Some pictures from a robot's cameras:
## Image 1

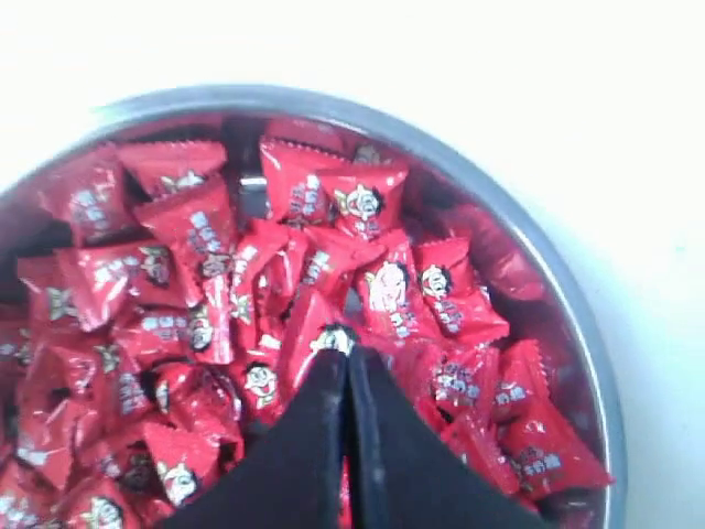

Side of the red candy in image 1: left.
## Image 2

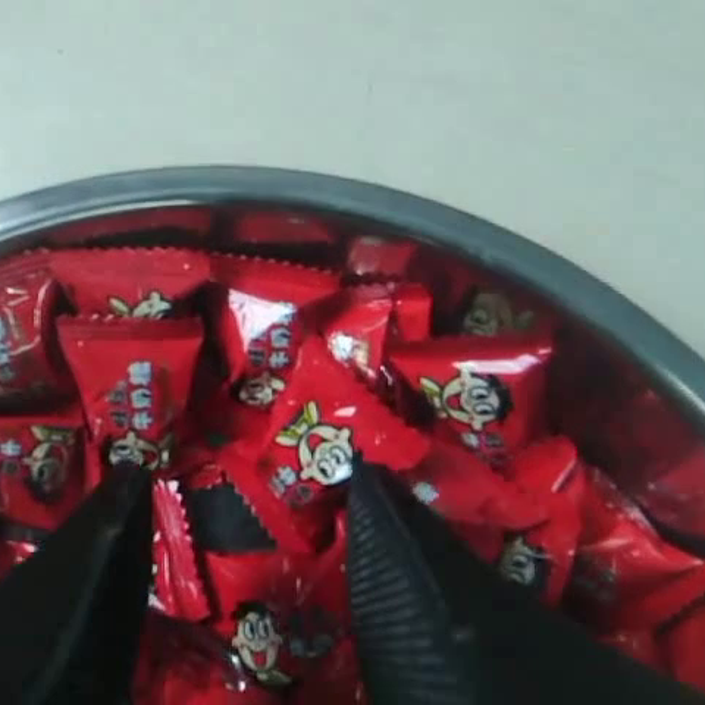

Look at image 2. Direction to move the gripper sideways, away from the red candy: right.
